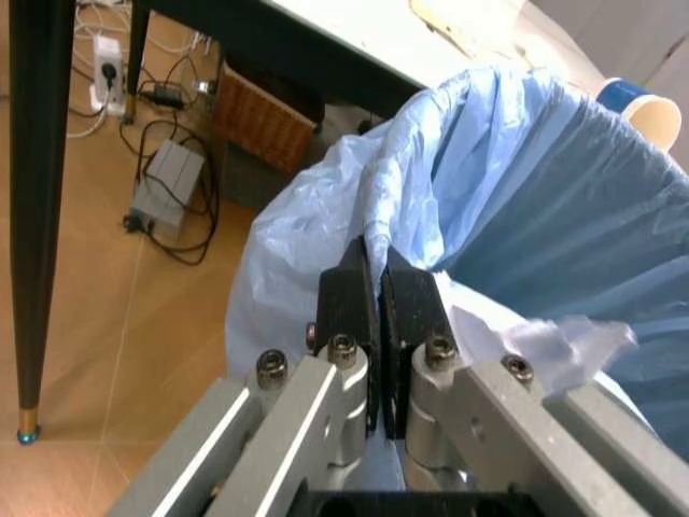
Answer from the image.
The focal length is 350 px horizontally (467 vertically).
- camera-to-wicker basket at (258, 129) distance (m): 1.090
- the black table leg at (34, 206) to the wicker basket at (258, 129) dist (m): 0.738
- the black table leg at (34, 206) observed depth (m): 0.408
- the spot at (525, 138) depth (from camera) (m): 0.203
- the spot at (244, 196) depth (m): 1.174
